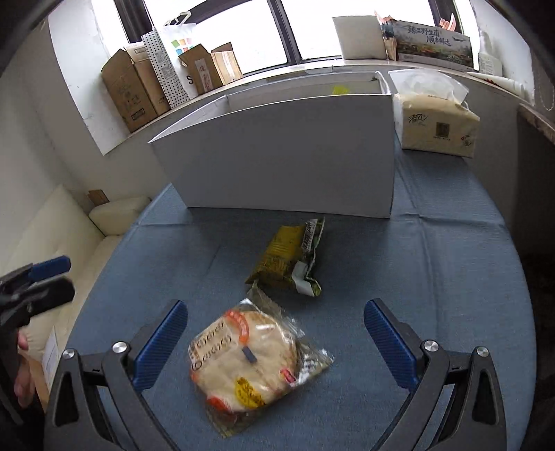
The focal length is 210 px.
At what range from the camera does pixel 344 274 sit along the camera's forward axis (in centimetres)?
16.5

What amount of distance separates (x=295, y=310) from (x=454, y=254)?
150mm

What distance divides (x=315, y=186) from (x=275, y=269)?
9.1 cm

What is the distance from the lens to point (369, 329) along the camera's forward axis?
100 mm

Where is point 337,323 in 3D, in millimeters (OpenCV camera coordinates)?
(46, 60, 140)

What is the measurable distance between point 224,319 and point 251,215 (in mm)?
136

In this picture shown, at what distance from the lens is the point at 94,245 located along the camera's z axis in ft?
3.09

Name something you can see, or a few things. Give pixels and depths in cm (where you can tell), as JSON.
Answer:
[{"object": "yellow-green crumpled packet", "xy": [290, 257], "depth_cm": 15.5}, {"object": "white cardboard box", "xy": [284, 163], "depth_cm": 18.7}, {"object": "clear-wrapped round pastry", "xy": [250, 361]}]

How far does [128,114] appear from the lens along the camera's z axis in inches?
26.08

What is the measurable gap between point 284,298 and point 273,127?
141mm

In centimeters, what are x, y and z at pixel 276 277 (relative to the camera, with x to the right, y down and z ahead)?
(0.3, 2.7, 15.8)

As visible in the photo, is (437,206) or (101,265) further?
(101,265)

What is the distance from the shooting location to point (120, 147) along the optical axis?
1.944ft

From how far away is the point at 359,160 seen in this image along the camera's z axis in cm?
15.6

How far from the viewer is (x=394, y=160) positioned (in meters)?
0.14

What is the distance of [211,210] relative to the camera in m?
0.28

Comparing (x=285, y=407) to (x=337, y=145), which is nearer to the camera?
(x=285, y=407)

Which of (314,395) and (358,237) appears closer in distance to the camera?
(314,395)
